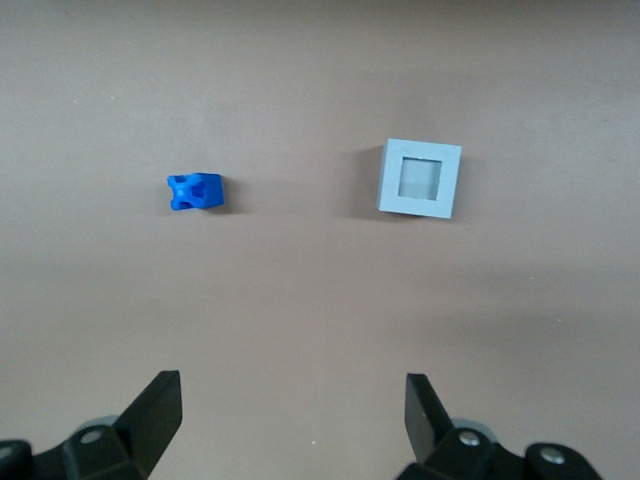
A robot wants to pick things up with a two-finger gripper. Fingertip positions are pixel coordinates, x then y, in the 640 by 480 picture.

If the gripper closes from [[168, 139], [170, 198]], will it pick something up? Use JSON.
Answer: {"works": false, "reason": "slips"}

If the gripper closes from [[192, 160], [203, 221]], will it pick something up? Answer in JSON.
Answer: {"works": true}

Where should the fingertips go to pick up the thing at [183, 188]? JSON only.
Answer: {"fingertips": [[180, 164], [207, 218]]}

